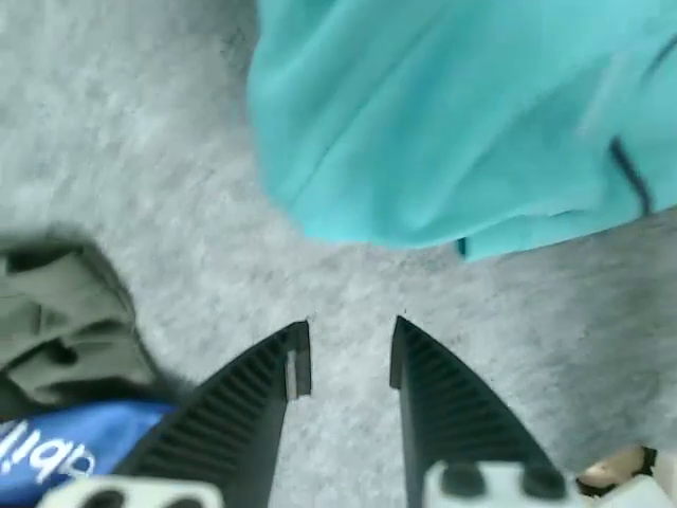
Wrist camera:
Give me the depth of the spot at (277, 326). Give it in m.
0.205
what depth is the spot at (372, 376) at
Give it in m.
0.216
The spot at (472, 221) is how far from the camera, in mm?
167
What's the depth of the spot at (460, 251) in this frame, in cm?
19.2
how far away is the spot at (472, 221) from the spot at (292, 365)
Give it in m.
0.085
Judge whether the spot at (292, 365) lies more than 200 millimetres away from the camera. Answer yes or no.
No.
